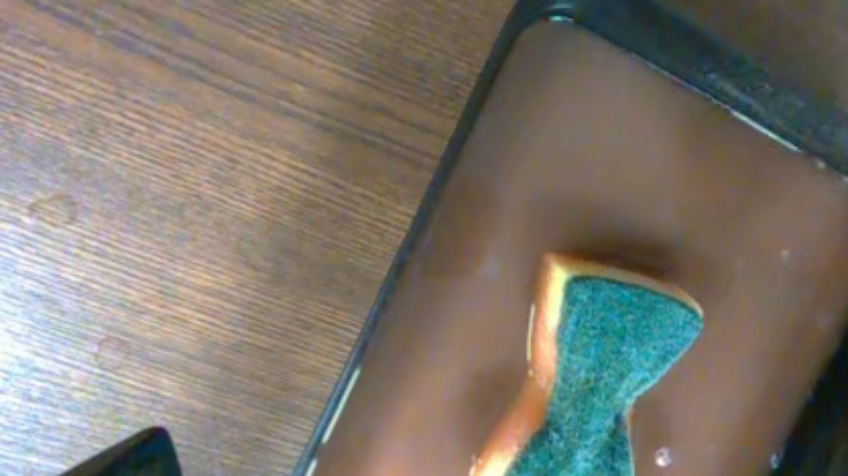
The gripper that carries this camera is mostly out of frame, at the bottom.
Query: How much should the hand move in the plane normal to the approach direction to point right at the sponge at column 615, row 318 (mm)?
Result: right by 35 mm, then down by 52 mm
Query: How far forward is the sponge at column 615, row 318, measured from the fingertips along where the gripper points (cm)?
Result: 11.4 cm
